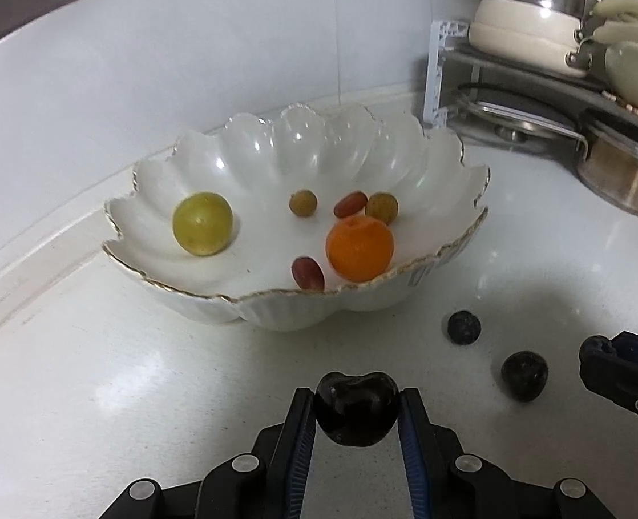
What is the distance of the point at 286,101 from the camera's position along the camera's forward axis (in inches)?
15.46

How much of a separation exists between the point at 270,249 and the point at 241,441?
149 millimetres

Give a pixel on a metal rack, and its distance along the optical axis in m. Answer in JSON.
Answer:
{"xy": [589, 92], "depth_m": 0.287}

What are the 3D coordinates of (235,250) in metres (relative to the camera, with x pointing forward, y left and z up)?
(0.275, 0.067, 0.008)

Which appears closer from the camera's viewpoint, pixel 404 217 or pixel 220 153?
pixel 404 217

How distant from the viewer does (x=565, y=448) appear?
138mm

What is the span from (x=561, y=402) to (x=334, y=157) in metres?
0.298

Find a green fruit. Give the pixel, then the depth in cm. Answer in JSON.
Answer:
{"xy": [202, 224], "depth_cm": 24.9}

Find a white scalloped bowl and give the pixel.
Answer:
[178, 286]

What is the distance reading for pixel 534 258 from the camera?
25.8cm

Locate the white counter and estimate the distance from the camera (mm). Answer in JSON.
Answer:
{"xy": [75, 378], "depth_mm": 202}

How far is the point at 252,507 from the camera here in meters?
0.064

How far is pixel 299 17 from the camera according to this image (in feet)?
1.104

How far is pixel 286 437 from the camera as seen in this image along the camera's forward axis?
8.8cm

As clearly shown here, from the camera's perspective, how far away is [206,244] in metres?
0.256

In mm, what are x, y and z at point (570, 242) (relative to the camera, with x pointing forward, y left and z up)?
(274, -239, 24)

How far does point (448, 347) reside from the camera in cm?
20.0

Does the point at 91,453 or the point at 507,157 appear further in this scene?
the point at 507,157

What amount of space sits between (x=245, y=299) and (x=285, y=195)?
7.93 inches

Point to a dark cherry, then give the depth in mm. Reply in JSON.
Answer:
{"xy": [356, 406], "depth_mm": 105}

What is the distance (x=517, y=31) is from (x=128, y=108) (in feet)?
1.419

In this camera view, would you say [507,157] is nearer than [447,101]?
Yes
